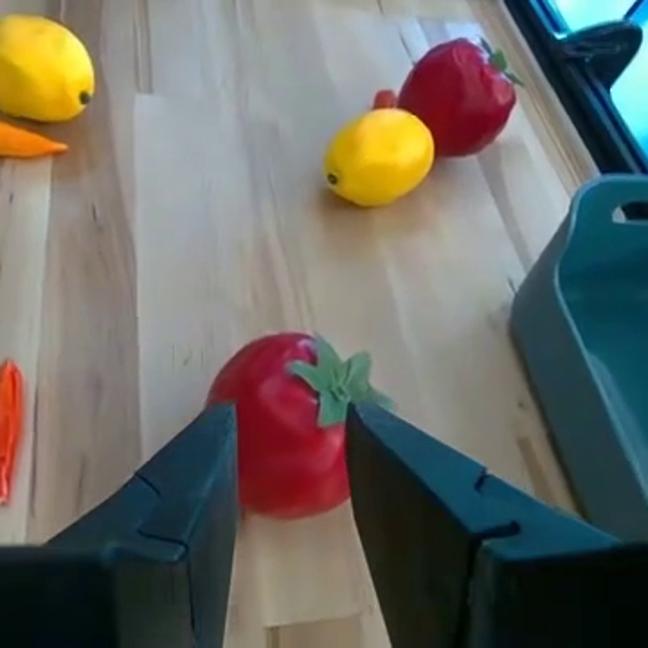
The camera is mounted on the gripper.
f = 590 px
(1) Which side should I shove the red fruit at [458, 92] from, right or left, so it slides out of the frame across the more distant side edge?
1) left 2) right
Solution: 2)
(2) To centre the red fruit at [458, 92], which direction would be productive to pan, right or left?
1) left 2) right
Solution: 2)
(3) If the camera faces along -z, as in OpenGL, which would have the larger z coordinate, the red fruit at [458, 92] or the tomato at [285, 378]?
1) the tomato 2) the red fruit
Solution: 1)
